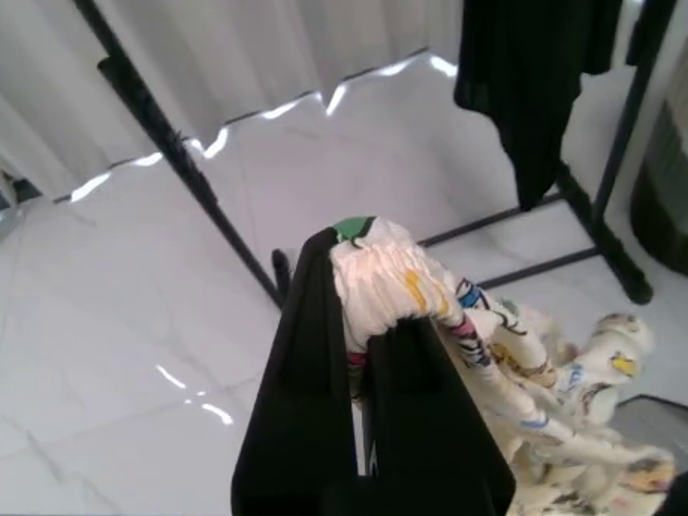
The surface at <3, 205> has a depth from the camera of 1.55m.
The range from the camera to the surface at <314, 86> is 1.50m.
The 3D distance between the surface at <612, 272> and the surface at <3, 205> comes to 1.80m.
From the lens, the surface at <172, 274> is about 1.31m away.
Seen from the camera, of the surface at <612, 272> and the surface at <118, 302> the further one is the surface at <118, 302>.
Along the camera's viewing axis, the surface at <183, 29> is 1.26m out.
Between the surface at <118, 302> and the surface at <183, 29>, the distance is 0.76m.
Taking depth into account, the surface at <178, 14> and the surface at <172, 274> are 0.69m apart.
